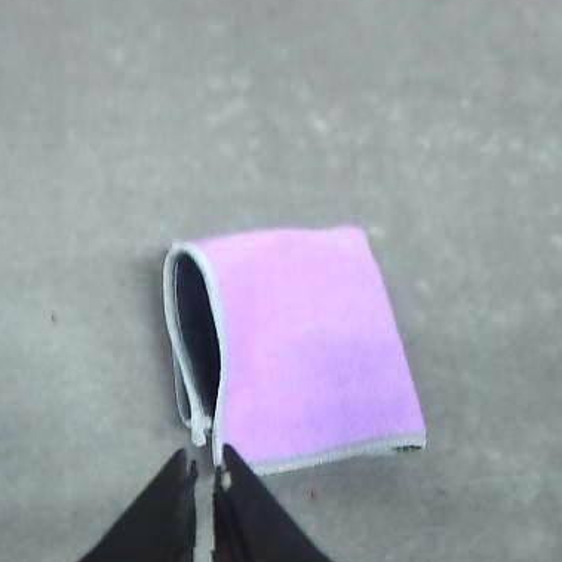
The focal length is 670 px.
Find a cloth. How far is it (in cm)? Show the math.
Position in the image: (291, 365)
Opposite edges: (270, 230), (309, 464)
Size in pixels = sqrt((309 - 270)^2 + (464 - 230)^2) = 237 px
Actual size ≈ 12.0 cm
Distance = focal length * actual size / size in pixels = 670 * 12.0 / 237 = 33.9 cm
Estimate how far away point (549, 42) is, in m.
0.57
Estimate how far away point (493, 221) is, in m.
0.45
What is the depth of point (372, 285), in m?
0.36
